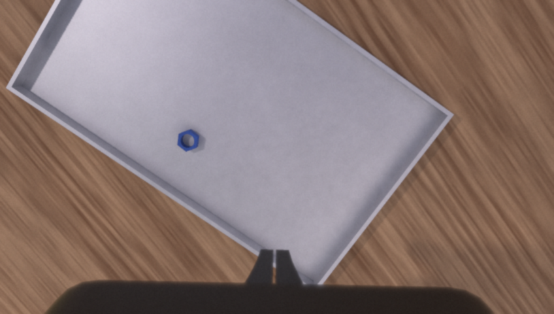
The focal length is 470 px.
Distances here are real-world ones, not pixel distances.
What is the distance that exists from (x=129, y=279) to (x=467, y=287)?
0.600ft

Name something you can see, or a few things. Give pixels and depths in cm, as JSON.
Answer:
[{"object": "nut", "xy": [181, 142], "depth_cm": 23.5}, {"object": "tray", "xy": [250, 107], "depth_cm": 23.4}]

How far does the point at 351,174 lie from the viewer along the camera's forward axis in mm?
239

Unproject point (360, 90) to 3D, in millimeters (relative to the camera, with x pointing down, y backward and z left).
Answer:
(-33, -230, -41)

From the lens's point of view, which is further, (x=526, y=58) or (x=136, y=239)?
(x=136, y=239)

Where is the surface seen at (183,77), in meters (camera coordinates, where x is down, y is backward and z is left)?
(-0.039, -0.232, 0.046)

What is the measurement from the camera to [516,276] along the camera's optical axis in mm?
249

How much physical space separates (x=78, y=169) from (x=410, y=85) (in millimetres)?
174

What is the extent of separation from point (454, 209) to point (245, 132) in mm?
115

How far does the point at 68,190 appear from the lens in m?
0.249

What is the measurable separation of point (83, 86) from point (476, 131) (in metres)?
0.198

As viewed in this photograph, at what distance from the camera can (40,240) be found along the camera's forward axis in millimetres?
255

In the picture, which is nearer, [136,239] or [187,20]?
[187,20]

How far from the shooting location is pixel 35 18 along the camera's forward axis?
23.3cm

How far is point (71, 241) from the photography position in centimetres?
25.4

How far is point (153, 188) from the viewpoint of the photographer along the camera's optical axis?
0.810 ft

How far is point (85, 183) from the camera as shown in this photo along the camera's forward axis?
0.248 metres
